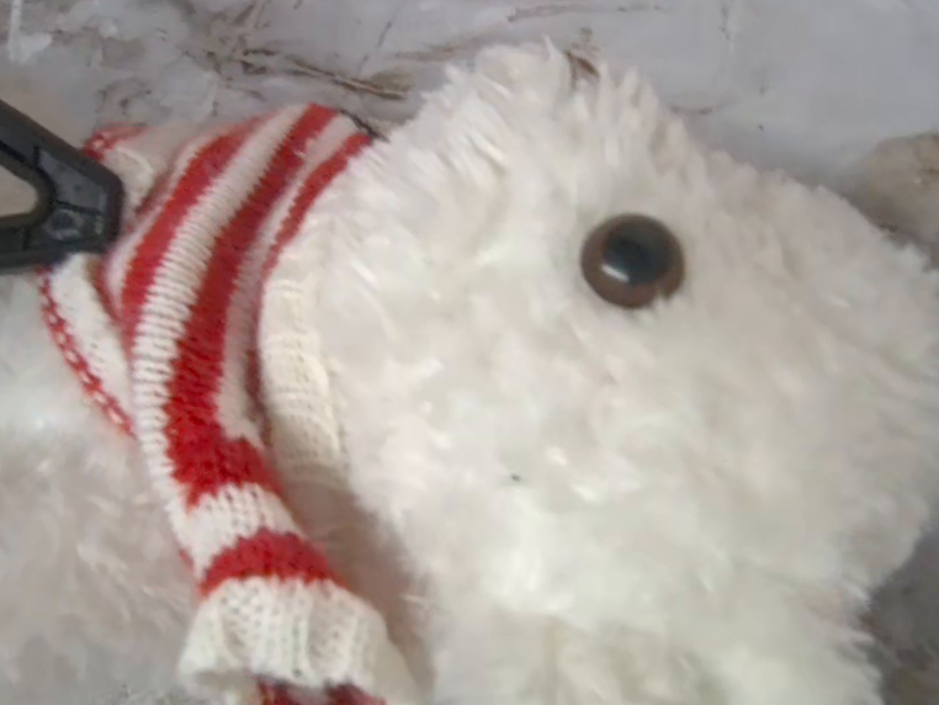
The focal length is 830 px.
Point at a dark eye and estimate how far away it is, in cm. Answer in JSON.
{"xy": [636, 266], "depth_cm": 12.7}
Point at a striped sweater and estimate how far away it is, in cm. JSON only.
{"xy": [150, 307], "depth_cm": 14.7}
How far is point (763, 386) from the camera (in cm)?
12.3
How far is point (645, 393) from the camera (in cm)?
12.3
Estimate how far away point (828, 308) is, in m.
0.129
